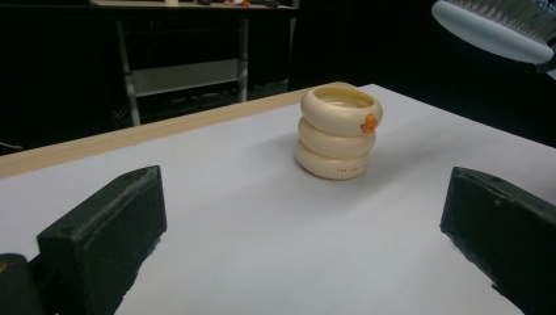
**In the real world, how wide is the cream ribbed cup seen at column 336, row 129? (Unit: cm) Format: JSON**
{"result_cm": 9.8}

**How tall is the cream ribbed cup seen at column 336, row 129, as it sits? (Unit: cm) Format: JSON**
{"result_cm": 10.0}

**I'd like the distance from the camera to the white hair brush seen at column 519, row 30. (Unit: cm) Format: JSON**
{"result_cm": 20.6}

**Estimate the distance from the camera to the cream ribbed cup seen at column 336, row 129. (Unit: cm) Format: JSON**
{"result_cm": 33.2}

